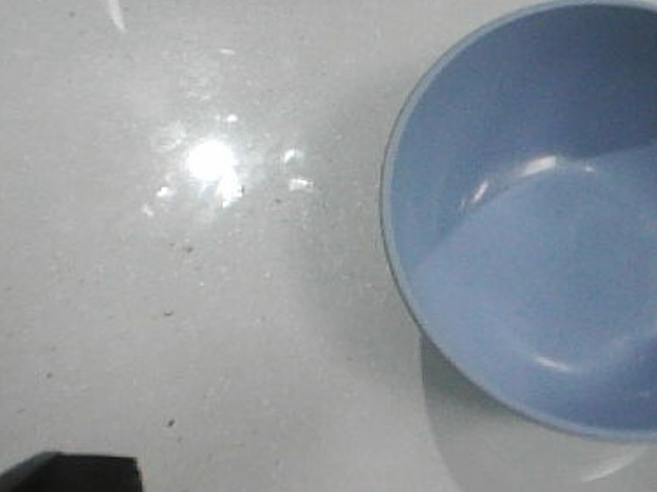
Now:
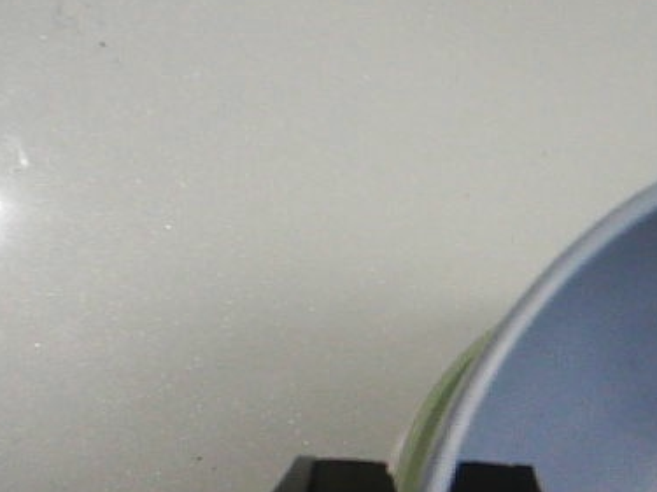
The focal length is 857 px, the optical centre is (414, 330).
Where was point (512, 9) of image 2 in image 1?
out of view
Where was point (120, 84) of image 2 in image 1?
out of view
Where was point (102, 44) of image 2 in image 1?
out of view
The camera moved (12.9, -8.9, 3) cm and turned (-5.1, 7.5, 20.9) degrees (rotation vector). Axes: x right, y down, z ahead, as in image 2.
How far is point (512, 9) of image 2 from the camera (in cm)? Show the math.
Match in image 1: out of view, so can't triangulate
Depth ≈ 31.7 cm
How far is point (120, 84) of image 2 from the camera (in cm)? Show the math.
Match in image 1: out of view, so can't triangulate
Depth ≈ 29.8 cm
